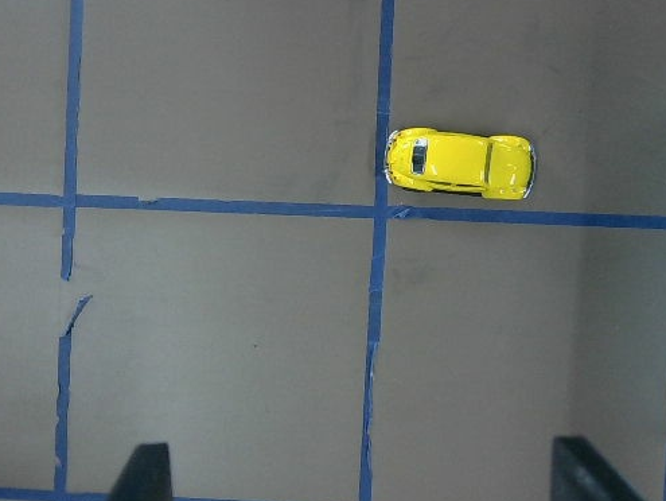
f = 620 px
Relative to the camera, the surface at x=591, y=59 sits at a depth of 0.478 m.
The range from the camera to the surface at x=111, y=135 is 0.483 m.
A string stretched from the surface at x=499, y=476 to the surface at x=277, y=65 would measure 0.368 m.
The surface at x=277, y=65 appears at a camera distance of 0.479 m.
